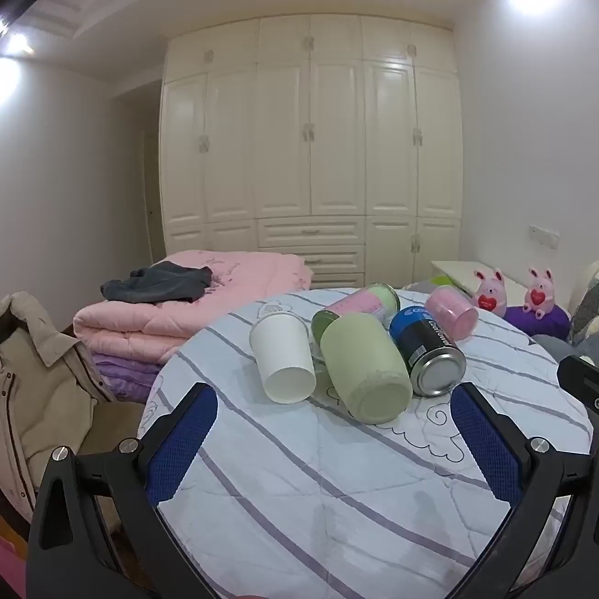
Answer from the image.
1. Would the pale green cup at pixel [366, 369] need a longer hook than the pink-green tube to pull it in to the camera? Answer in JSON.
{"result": "no"}
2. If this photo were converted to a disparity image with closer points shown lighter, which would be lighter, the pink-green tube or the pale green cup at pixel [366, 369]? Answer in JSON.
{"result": "the pale green cup"}
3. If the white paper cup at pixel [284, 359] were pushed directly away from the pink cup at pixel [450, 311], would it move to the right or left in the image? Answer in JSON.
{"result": "left"}
